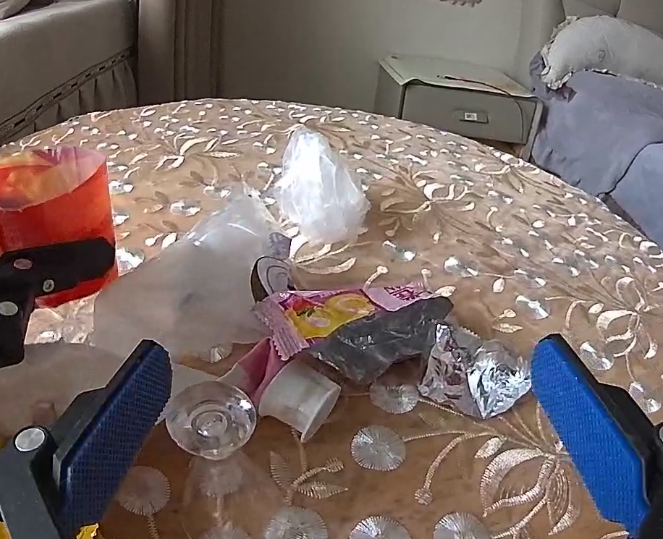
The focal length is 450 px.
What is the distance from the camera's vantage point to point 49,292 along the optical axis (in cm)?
14.0

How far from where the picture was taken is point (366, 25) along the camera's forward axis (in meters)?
1.37

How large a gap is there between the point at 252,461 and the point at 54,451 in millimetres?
124

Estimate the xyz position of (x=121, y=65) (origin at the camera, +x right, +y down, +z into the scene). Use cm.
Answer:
(-50.8, -47.0, 89.4)

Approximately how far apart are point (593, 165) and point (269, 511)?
3.807 ft

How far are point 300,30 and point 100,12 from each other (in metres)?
0.78

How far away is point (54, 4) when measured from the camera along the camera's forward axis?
0.82 metres

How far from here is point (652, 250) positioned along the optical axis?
348mm

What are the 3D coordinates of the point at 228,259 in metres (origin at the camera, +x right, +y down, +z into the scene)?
(-0.051, -0.005, 0.217)

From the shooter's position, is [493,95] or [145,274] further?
[493,95]

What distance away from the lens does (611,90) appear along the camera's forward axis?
1.03m

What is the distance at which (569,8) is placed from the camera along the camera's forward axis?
3.959ft

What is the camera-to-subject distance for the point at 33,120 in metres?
0.56

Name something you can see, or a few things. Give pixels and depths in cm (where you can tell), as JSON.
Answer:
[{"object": "small white cup", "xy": [296, 396], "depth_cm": 18.1}, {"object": "nightstand", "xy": [452, 105], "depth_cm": 121.5}, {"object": "pink snack wrapper", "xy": [330, 310], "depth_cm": 19.6}, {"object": "clear plastic cap", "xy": [210, 416]}]

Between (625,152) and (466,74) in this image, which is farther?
(466,74)

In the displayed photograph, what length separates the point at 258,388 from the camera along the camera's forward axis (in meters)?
0.18

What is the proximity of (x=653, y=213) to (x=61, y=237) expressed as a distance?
1063 millimetres

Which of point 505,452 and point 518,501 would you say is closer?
point 518,501
